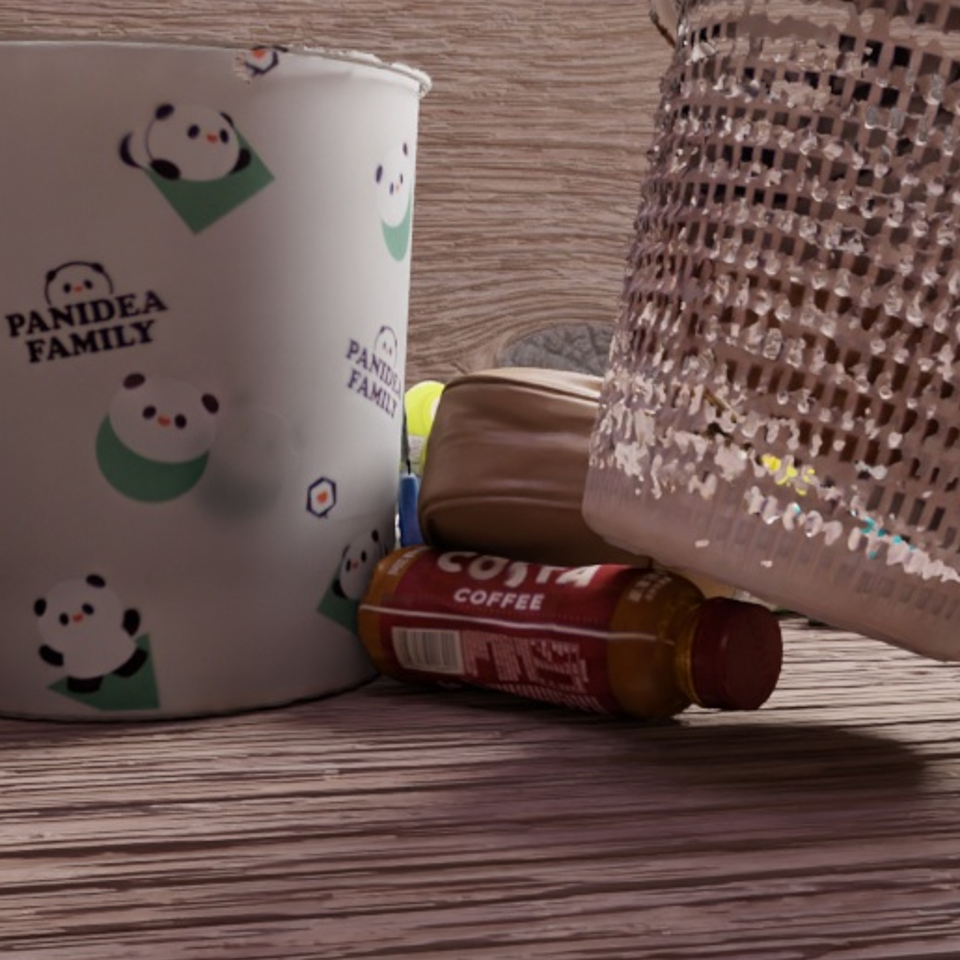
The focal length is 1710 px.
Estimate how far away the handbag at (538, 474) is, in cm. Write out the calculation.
Endpoints: (442, 389), (646, 562)
True size ≈ 11.9 cm
Size in pixels = √((646 − 442)² + (562 − 389)²) = 267 px
Distance from the camera = focal length × true size ÷ size in pixels = 1710 × 11.9 ÷ 267 = 76.2 cm
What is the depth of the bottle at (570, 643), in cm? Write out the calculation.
Endpoints: (360, 603), (782, 665)
True size ≈ 16.5 cm
Size in pixels = √((782 − 360)² + (665 − 603)²) = 427 px
Distance from the camera = focal length × true size ÷ size in pixels = 1710 × 16.5 ÷ 427 = 66.1 cm
